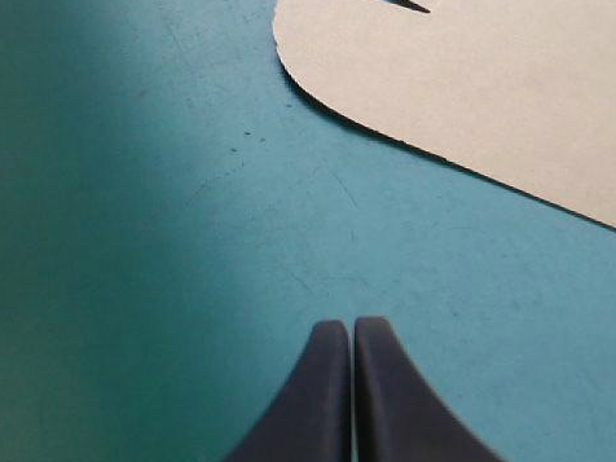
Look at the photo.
Quick check: fingertips to the box at <581, 77>, along the approach axis, how far? Answer in cm.
24 cm
What's the planar correction from the current tool axis to the box at <581, 77>? Answer in cm.
13 cm to the right and 1 cm up
